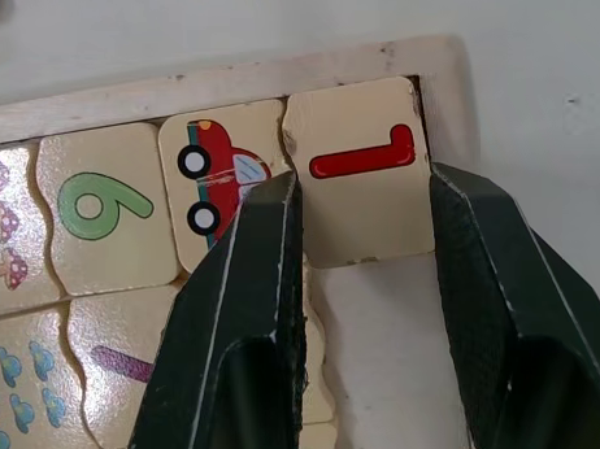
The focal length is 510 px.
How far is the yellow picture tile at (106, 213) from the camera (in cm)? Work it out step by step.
Real size: about 3.5 cm
Endpoints: (93, 129), (119, 289)
Size in pixels = sqrt((119 - 93)^2 + (289 - 129)^2) = 162 px
Depth = focal length * real size / size in pixels = 510 * 3.5 / 162 = 11.0 cm
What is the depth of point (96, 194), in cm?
10.8
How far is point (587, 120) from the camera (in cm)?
10.4
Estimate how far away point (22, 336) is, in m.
0.112
